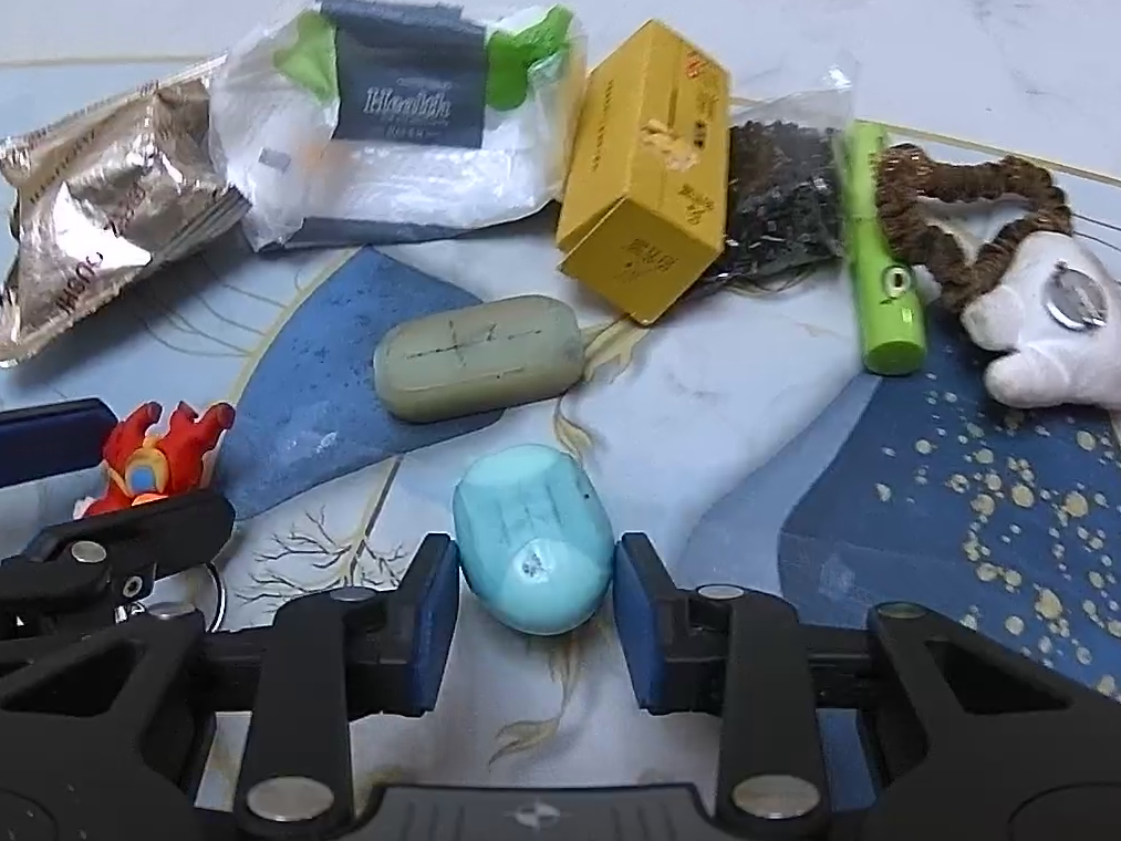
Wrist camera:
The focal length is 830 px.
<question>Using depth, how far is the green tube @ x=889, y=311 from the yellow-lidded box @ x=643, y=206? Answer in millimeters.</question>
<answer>69 mm</answer>
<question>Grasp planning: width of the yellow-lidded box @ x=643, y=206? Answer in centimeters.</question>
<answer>4.1 cm</answer>
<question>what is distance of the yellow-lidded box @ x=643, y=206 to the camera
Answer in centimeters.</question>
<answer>19.1 cm</answer>
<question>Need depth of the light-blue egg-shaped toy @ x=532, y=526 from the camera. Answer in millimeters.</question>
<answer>142 mm</answer>
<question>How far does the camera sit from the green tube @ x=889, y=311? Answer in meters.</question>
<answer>0.196 m</answer>
